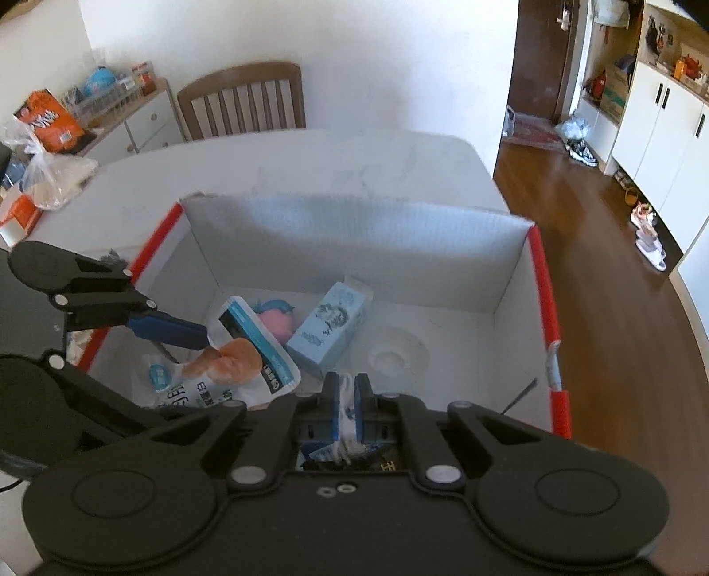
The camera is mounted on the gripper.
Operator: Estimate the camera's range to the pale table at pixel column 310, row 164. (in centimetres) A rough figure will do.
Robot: 45 centimetres
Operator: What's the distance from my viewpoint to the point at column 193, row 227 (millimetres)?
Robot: 249 millimetres
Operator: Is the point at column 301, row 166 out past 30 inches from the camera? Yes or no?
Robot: No
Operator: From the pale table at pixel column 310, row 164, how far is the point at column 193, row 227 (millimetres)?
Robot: 254 millimetres
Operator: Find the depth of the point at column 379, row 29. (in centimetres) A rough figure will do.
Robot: 62 centimetres
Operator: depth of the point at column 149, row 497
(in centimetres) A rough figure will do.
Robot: 4 centimetres
